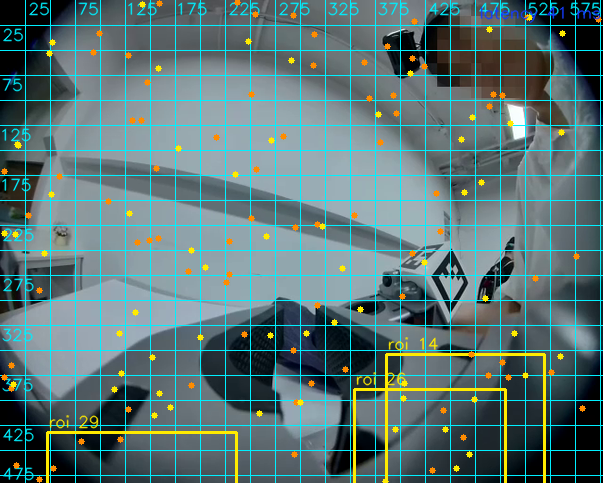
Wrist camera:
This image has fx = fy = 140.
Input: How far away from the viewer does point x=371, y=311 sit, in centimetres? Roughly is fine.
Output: Estimated at 17 cm.
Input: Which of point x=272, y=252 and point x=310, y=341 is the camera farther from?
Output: My answer is point x=272, y=252.
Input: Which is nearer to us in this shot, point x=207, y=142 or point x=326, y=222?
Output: Looks like point x=207, y=142.
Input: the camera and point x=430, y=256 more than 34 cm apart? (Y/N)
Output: N.
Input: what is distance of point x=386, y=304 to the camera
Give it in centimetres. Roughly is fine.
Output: Approximately 15 cm.
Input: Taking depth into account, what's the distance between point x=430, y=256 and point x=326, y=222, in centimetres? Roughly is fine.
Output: Around 95 cm.
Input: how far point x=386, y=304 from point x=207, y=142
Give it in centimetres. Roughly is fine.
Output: Approximately 110 cm.
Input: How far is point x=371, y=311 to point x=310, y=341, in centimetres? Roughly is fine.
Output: ~10 cm
